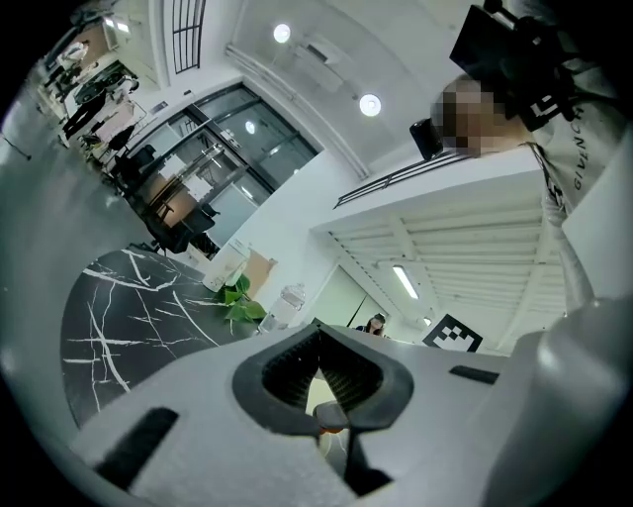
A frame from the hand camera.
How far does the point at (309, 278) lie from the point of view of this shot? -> It's roughly 3.50 m from the lens.
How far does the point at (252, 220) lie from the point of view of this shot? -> It's roughly 2.91 m from the lens.
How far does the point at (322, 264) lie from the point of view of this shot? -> It's roughly 3.68 m from the lens.
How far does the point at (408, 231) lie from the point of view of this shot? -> It's roughly 2.18 m from the lens.
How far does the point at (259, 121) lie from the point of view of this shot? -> It's roughly 3.11 m from the lens.
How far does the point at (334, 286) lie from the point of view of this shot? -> It's roughly 3.89 m from the lens.
